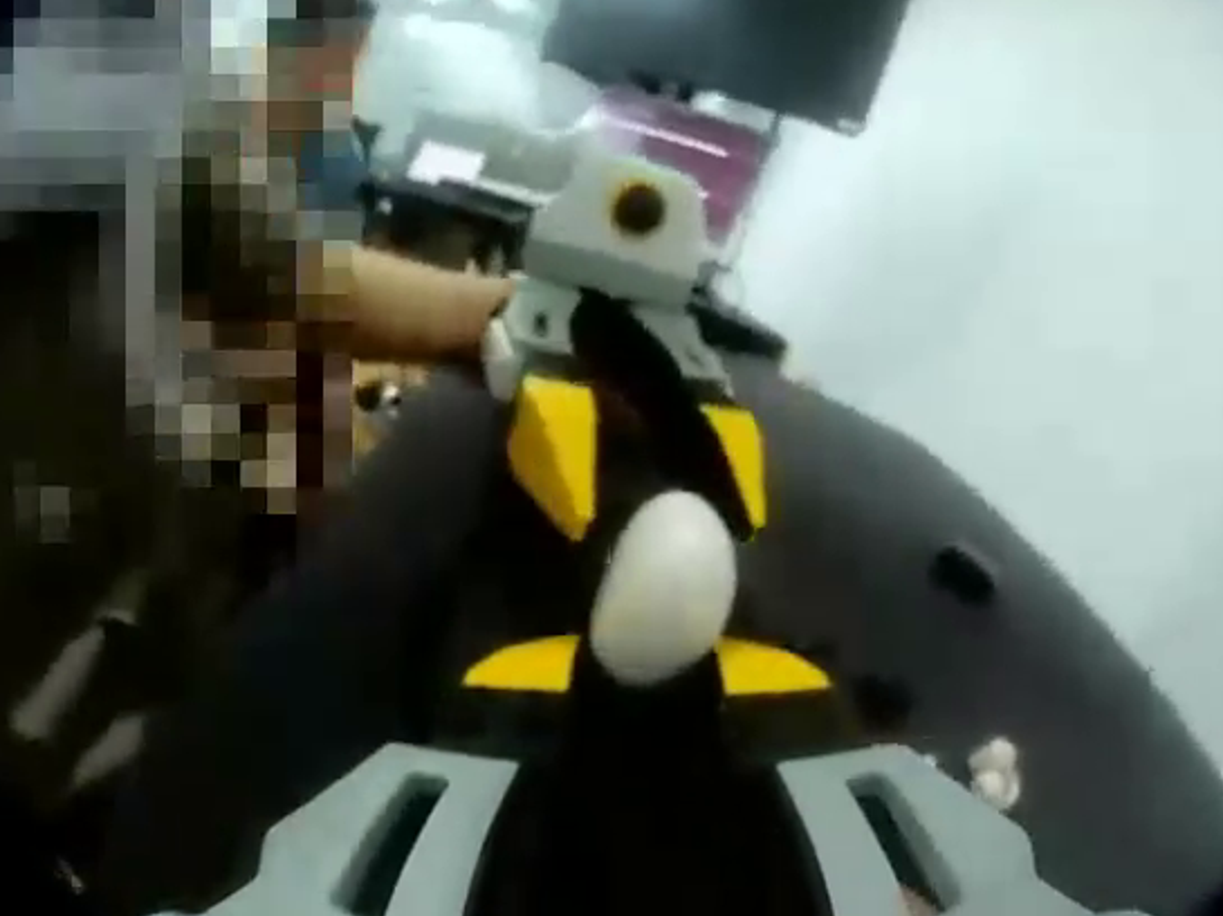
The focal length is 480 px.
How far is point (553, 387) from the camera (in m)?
0.14
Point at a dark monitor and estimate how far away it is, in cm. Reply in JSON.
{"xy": [723, 28], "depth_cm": 55.5}
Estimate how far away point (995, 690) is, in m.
0.16
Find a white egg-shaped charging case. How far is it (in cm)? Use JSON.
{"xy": [658, 589], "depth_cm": 9.8}
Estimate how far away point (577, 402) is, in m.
0.14
